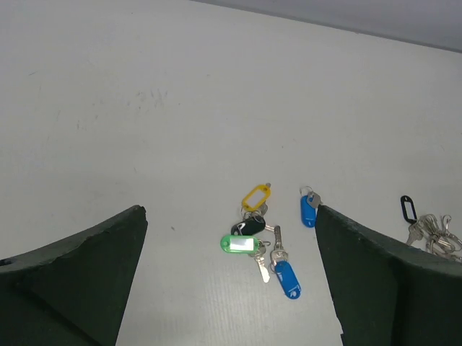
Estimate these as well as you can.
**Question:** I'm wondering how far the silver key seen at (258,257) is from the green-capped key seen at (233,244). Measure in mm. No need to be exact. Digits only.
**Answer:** 37

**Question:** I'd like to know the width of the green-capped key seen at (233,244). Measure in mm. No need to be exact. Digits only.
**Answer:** 21

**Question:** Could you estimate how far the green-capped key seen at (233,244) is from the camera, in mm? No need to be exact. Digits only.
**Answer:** 354

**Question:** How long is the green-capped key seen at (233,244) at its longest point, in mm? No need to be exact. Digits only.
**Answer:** 48

